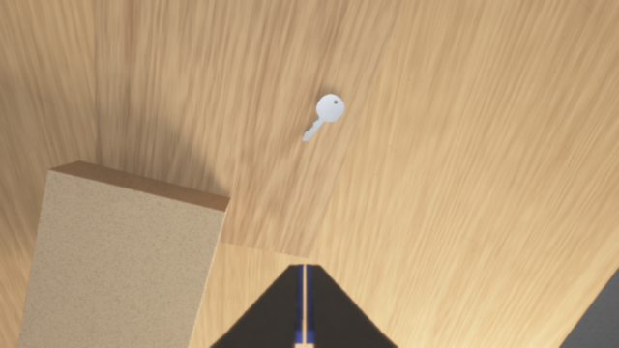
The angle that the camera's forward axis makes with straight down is 27°.
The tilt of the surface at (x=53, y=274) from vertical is 74°.
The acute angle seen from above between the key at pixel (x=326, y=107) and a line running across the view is 51°.
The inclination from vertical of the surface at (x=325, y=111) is 90°.
